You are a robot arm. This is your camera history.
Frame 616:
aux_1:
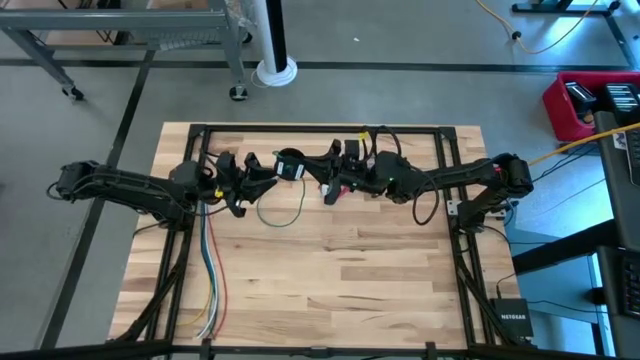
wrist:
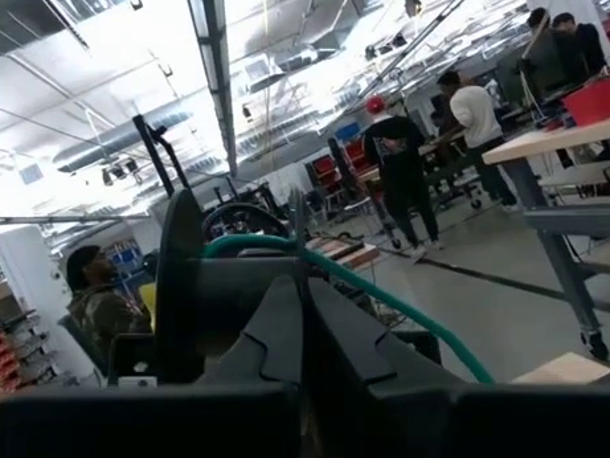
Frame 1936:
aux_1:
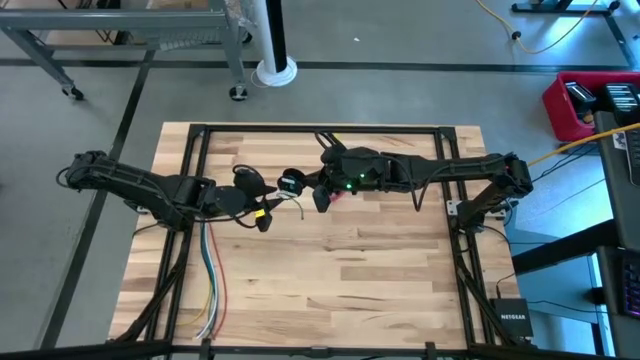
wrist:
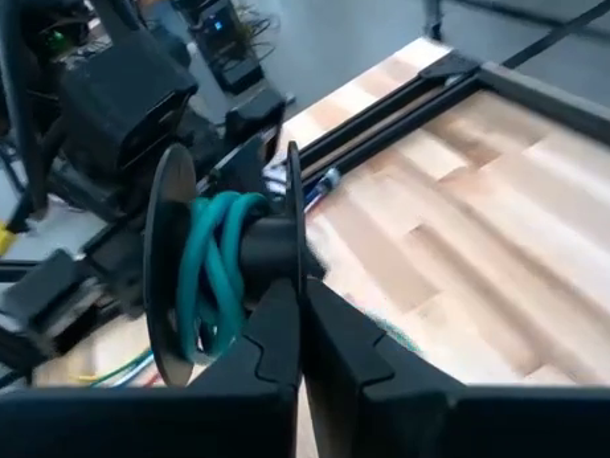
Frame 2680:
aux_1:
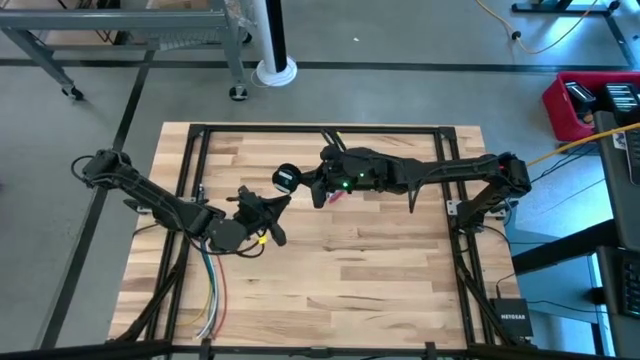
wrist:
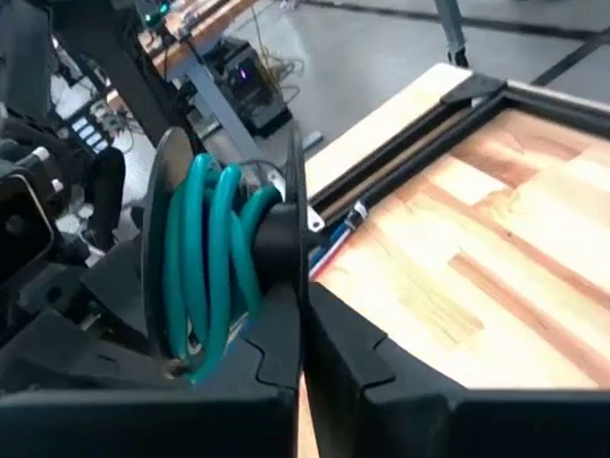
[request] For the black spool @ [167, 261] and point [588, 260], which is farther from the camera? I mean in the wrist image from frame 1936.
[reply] point [588, 260]
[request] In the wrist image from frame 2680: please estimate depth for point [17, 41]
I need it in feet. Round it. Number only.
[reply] 1
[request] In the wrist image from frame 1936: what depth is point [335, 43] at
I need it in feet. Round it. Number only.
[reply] 8
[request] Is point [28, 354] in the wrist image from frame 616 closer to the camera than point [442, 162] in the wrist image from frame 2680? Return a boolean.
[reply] False
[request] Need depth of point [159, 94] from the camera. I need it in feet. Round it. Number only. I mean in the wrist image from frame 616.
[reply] 14
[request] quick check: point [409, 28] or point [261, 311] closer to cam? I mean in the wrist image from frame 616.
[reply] point [261, 311]
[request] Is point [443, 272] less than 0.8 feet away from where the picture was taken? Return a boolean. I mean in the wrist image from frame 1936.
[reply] False
